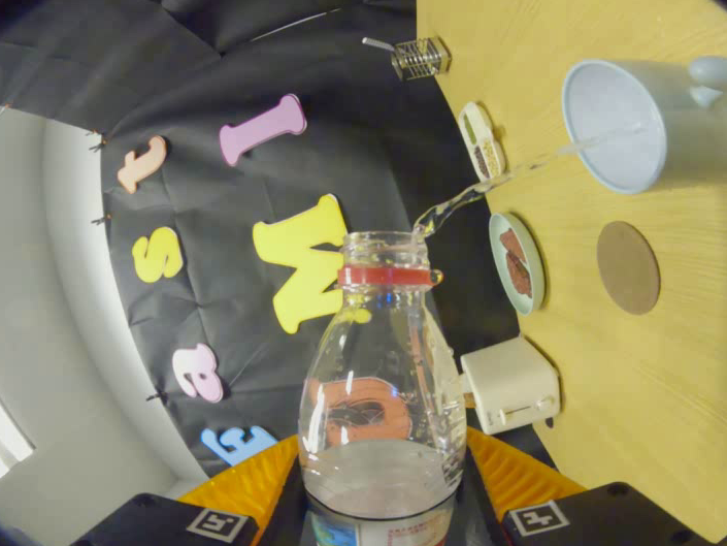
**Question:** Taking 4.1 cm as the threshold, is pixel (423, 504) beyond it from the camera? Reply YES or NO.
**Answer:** YES

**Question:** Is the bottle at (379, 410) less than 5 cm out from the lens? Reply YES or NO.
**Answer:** NO

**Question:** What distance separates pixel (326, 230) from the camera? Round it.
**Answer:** Estimated at 86 cm.

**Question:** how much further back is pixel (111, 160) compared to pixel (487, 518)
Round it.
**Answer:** It's 101 cm farther away.

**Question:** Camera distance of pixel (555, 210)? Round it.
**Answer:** 37 cm.

